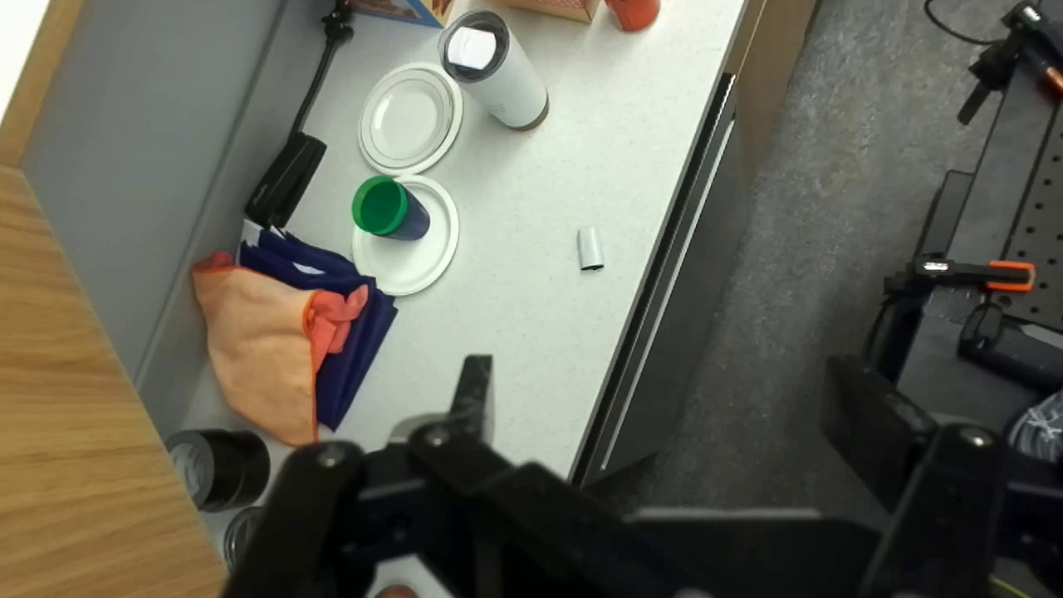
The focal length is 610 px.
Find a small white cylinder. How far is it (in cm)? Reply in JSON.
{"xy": [589, 247], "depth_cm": 74.5}
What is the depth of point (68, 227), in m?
0.73
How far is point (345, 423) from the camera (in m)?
0.85
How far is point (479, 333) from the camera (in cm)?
79.4
